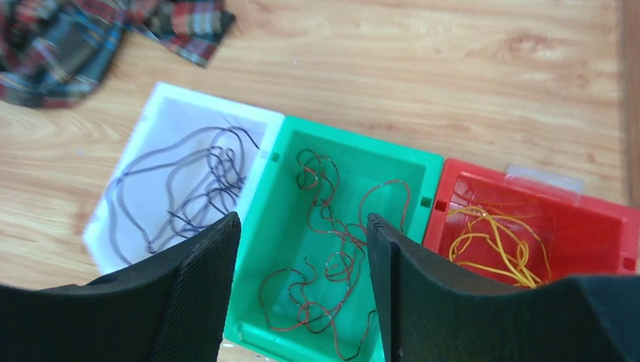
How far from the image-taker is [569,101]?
298 mm

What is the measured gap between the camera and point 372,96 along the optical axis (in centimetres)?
32.9

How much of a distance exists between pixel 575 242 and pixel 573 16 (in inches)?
9.22

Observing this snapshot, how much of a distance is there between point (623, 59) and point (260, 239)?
0.367 metres

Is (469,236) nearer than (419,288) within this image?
No

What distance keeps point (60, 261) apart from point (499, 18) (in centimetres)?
51.9

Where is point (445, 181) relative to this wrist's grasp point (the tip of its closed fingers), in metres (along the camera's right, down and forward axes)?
(0.093, -0.018, 0.071)

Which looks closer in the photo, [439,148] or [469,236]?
[469,236]

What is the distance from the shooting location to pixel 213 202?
1.048ft

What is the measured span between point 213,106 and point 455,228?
22.9 cm

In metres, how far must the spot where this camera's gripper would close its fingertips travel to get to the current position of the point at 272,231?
0.129

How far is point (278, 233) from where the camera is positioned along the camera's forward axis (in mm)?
284

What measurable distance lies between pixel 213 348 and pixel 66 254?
32.4 cm

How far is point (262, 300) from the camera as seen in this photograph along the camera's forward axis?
283 millimetres

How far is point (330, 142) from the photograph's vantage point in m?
0.244

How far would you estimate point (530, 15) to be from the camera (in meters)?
0.324

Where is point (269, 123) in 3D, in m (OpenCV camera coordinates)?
(-0.036, -0.043, 0.251)

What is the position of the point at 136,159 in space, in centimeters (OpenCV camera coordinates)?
(-15.0, -1.6, 26.9)

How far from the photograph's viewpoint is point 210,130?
0.953 ft

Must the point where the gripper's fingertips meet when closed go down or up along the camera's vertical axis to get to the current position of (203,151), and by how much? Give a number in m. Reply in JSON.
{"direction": "up", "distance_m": 0.047}

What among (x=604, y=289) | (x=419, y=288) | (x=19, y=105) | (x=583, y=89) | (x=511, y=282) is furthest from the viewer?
(x=19, y=105)

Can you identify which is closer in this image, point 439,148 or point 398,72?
point 439,148

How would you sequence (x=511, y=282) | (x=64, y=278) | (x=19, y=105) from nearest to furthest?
1. (x=511, y=282)
2. (x=64, y=278)
3. (x=19, y=105)

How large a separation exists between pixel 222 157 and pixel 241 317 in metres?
0.152

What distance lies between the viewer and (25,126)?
0.388 metres

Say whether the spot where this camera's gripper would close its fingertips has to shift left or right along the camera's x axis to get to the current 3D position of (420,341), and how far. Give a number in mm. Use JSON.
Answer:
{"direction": "right", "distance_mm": 29}

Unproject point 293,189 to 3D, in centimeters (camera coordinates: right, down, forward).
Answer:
(-2.1, 0.9, 28.3)
